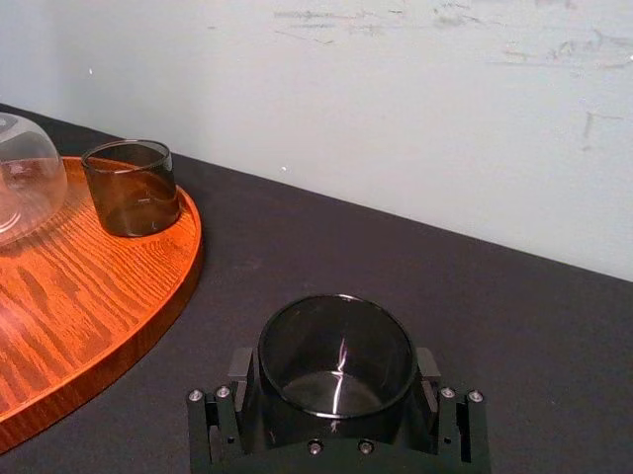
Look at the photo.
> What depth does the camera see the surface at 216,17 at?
37.6 centimeters
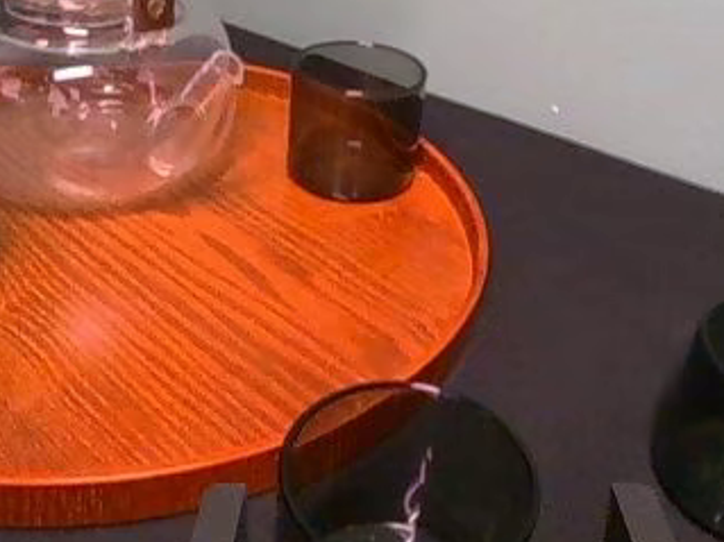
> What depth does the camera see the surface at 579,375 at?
35.1 centimeters
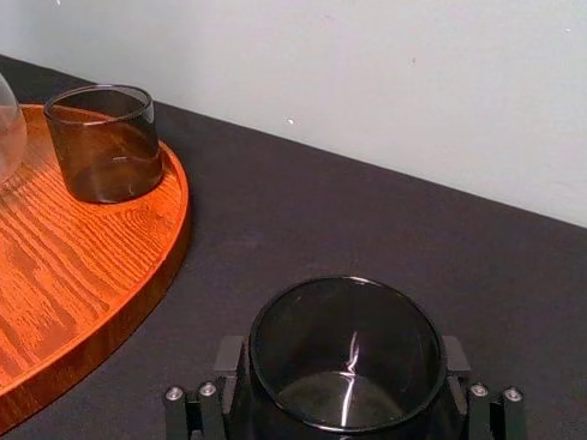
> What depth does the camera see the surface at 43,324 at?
23.6 centimeters
